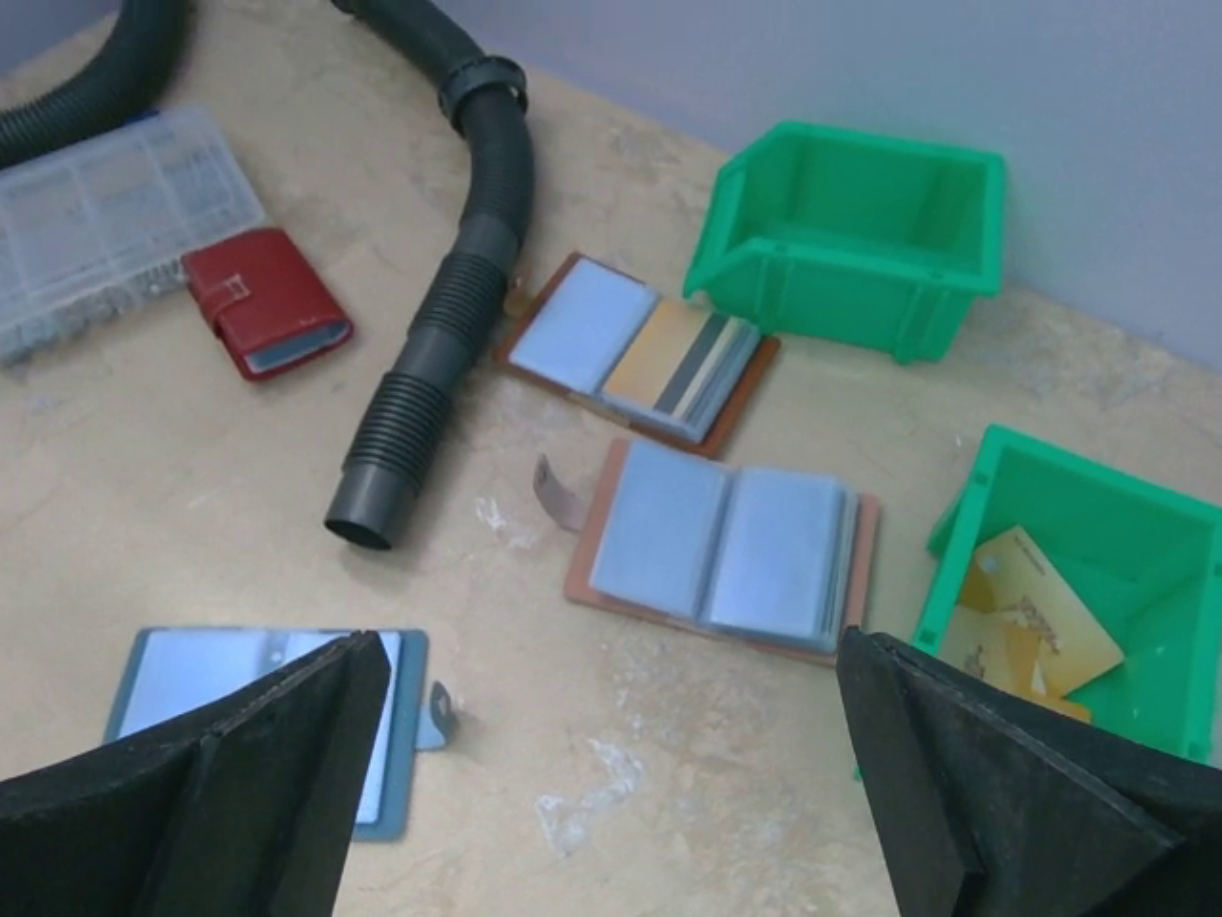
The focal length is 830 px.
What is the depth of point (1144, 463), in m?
0.498
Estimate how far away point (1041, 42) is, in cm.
45.9
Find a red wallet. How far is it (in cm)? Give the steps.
Location: (268, 306)
Opposite edges: (210, 327), (317, 273)
Apparent size = √((317 − 210)² + (327 − 273)²) = 120 px
Physical size ≈ 7.6 cm
Distance = focal length × physical size / apparent size = 830 × 7.6 / 120 = 52.6 cm
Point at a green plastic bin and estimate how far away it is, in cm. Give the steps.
Location: (886, 287)
Opposite edges: (708, 210), (998, 269)
Apparent size = √((998 − 708)² + (269 − 210)²) = 296 px
Physical size ≈ 19.1 cm
Distance = focal length × physical size / apparent size = 830 × 19.1 / 296 = 53.6 cm
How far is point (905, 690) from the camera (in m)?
0.115
